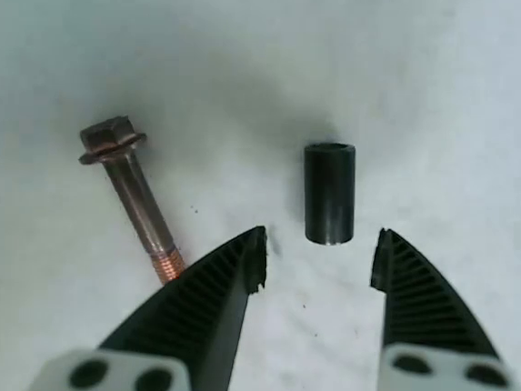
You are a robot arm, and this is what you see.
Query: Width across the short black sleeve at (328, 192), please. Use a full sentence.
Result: For the short black sleeve at (328, 192), the width is 1.7 centimeters.
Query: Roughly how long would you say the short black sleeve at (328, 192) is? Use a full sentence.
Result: The maximum extent of the short black sleeve at (328, 192) is roughly 3.5 centimeters.
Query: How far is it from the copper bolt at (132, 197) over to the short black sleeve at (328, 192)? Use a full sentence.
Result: The 3D distance between the copper bolt at (132, 197) and the short black sleeve at (328, 192) comes to 6.2 centimeters.
